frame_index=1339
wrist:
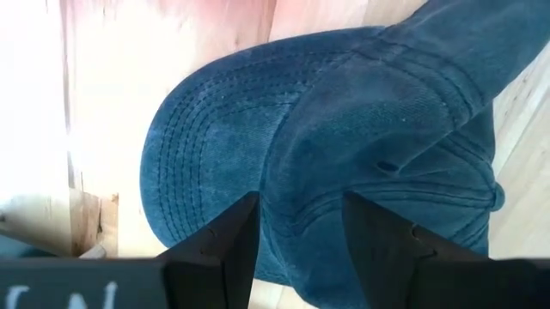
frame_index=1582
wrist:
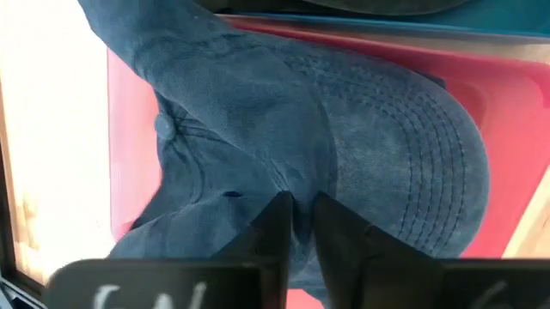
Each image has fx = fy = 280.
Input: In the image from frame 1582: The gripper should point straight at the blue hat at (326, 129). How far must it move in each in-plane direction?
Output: 0.010 meters to the right and 0.027 meters up.
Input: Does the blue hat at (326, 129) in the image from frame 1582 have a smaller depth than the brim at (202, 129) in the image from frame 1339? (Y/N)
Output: Y.
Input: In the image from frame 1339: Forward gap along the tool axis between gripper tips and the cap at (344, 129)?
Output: 0.021 meters.
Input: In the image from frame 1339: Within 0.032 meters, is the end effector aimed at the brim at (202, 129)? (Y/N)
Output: N.
